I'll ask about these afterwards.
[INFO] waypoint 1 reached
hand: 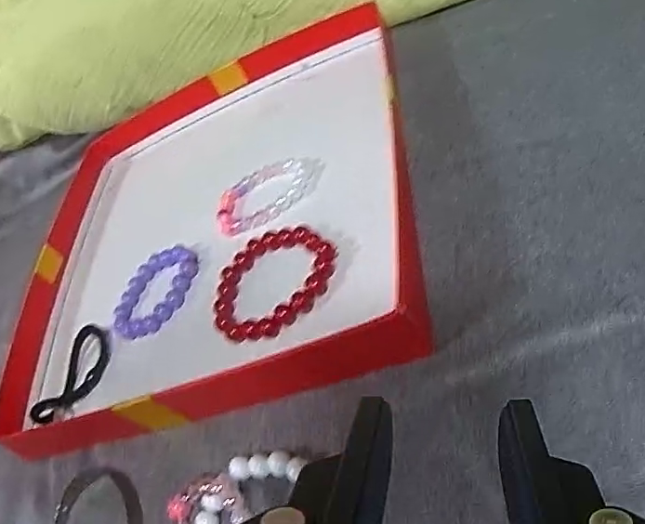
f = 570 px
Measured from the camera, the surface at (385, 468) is 10.7 centimetres away.
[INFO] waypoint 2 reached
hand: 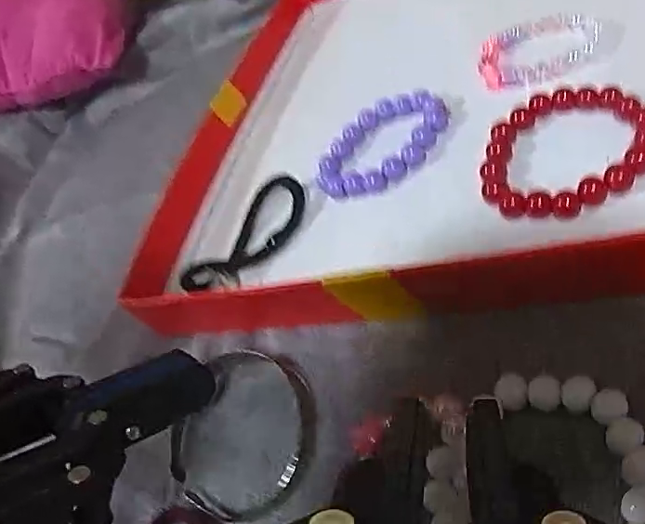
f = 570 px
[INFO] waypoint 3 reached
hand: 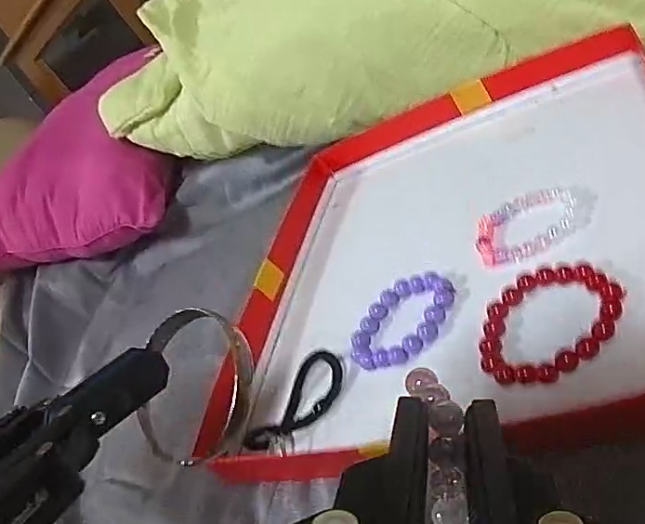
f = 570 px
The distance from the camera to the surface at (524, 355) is 22.4 centimetres.
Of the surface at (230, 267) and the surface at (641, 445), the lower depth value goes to the surface at (641, 445).
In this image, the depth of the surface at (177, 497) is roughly 33.2 centimetres.
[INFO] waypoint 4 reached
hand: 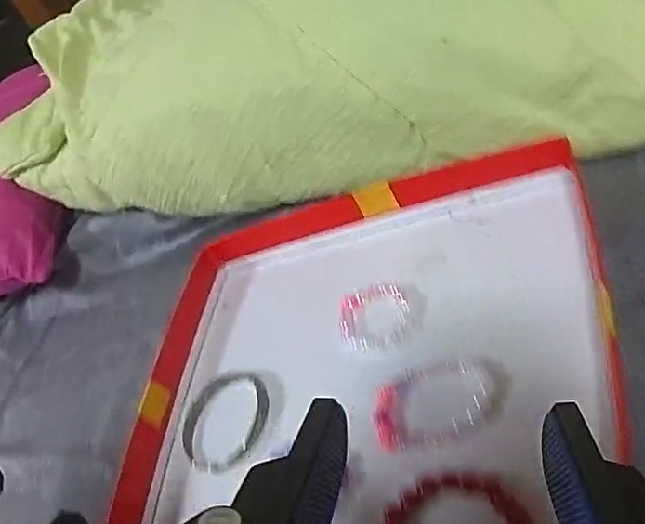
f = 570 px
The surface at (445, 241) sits 32.5 centimetres from the camera.
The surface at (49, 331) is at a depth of 59.0 centimetres.
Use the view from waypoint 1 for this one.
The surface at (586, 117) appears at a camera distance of 25.0 centimetres.
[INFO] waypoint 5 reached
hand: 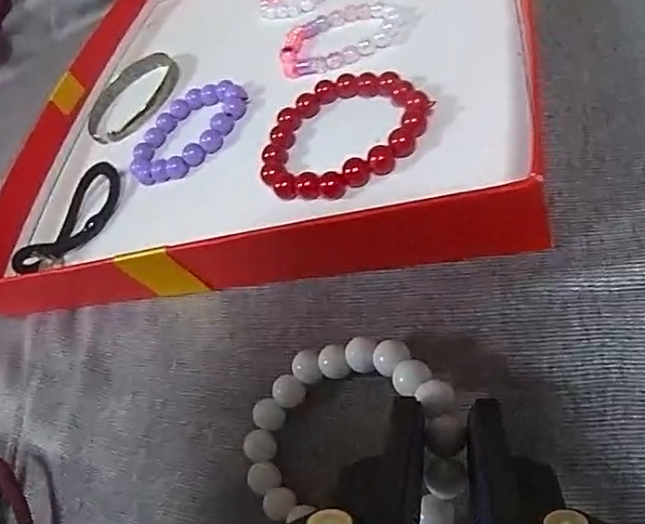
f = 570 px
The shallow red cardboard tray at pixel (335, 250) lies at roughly 17.0 centimetres from the camera.
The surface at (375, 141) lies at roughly 20.2 centimetres from the camera.
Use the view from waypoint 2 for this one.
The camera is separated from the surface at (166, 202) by 28.7 centimetres.
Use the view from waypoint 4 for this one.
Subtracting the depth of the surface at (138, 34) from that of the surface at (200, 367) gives -8.2 centimetres.
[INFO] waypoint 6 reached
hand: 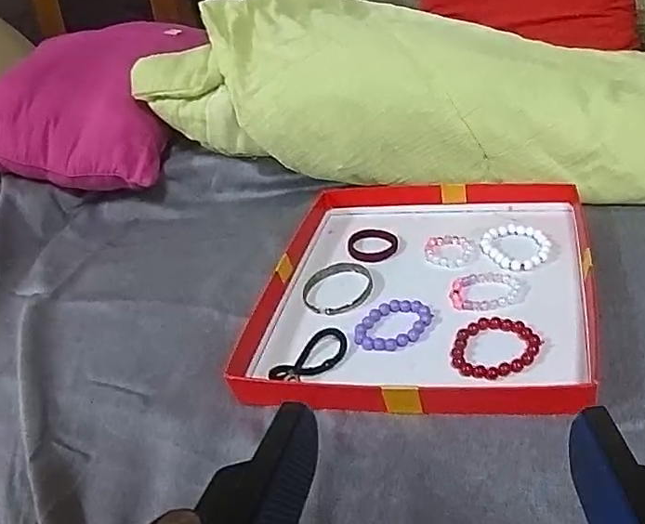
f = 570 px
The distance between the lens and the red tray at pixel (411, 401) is 37.3 centimetres.
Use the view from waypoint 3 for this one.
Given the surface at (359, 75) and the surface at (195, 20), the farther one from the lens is the surface at (195, 20).
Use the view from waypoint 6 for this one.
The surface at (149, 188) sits 80.4 centimetres from the camera.
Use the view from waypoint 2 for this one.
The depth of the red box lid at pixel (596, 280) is 14.2 centimetres.
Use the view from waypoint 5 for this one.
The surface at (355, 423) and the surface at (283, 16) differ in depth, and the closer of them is the surface at (355, 423).
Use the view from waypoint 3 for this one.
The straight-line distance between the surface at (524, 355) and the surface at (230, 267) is 34.3 centimetres.
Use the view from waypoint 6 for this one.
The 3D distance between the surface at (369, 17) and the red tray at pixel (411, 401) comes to 54.6 centimetres.
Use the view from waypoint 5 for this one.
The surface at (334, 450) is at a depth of 15.1 centimetres.
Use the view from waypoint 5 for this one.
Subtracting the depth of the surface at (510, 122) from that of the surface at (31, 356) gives 5.3 centimetres.
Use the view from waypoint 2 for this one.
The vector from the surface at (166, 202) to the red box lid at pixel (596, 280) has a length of 21.5 centimetres.
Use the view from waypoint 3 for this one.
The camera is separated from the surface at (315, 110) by 48.3 centimetres.
